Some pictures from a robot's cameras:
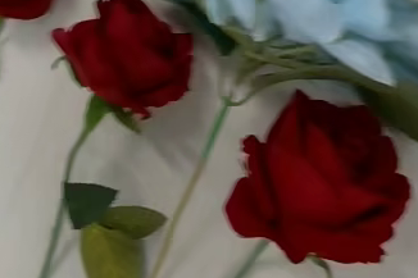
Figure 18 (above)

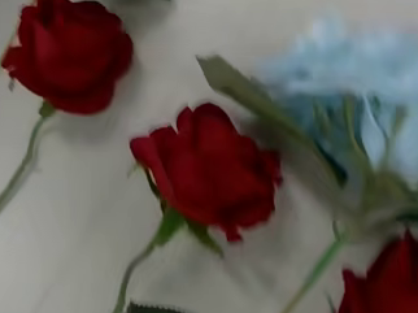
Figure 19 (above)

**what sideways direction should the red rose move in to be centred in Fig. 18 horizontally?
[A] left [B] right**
[A] left

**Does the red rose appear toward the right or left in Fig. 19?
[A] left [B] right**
[A] left

